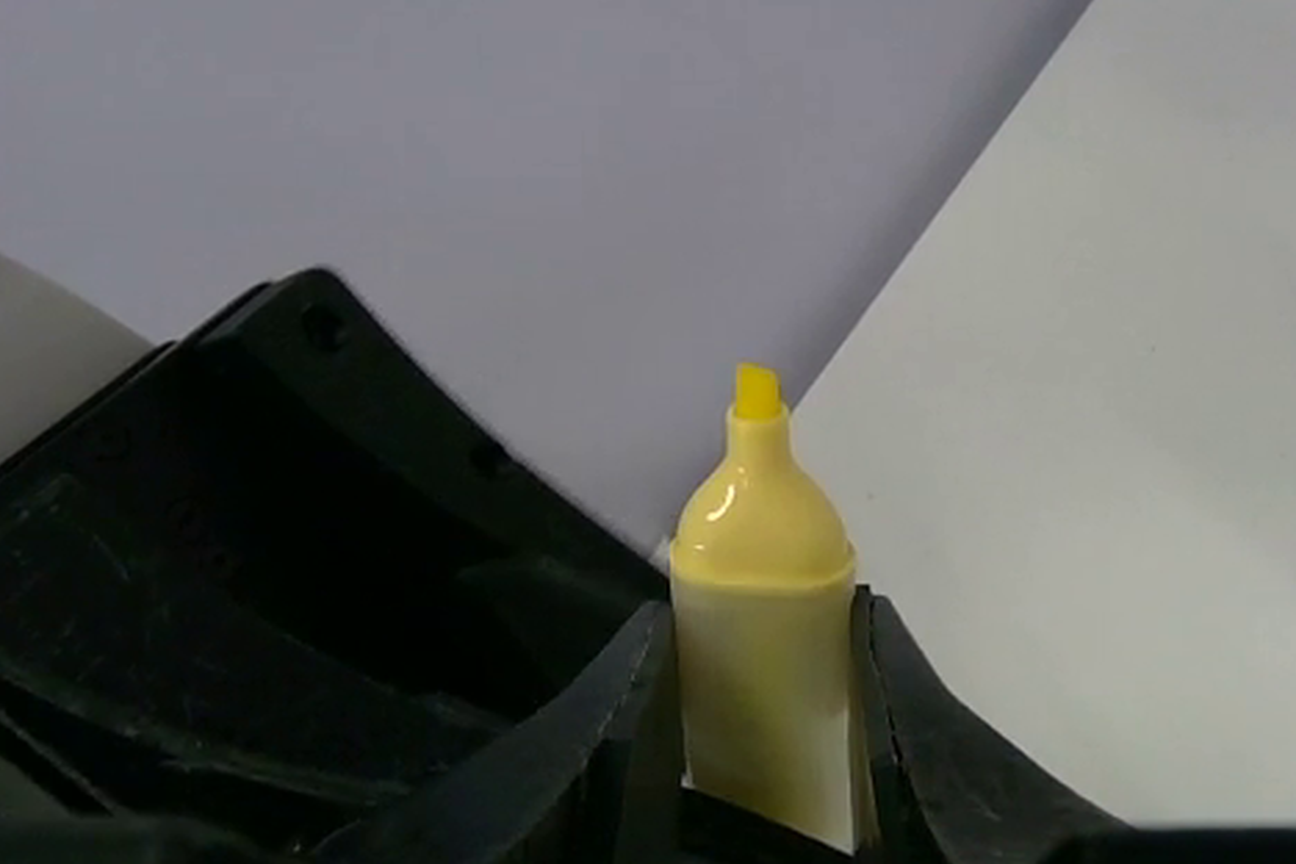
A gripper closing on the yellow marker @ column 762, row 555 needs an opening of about 22 mm.
